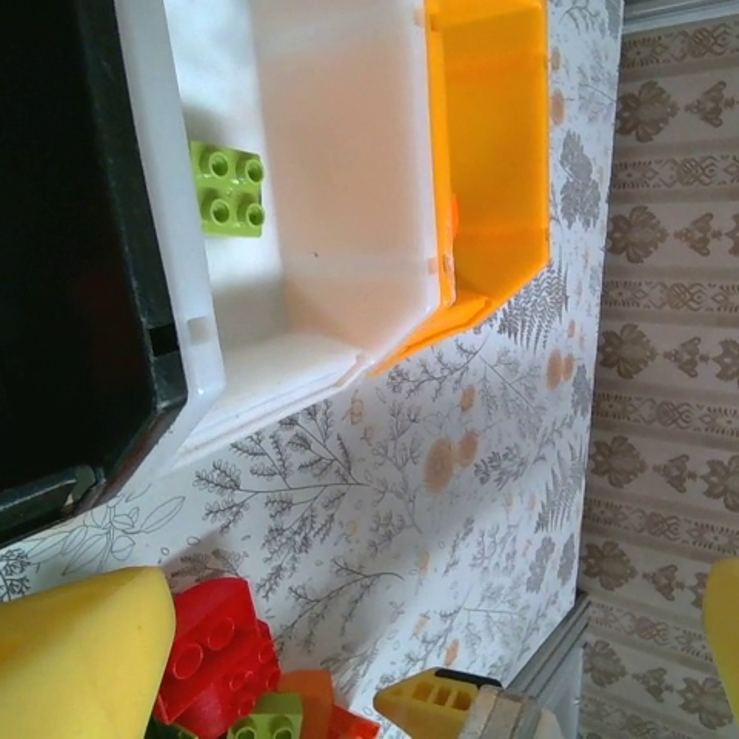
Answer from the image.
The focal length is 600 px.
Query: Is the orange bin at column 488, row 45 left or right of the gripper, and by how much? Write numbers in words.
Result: right three centimetres
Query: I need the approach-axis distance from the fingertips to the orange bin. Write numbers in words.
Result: twenty-eight centimetres
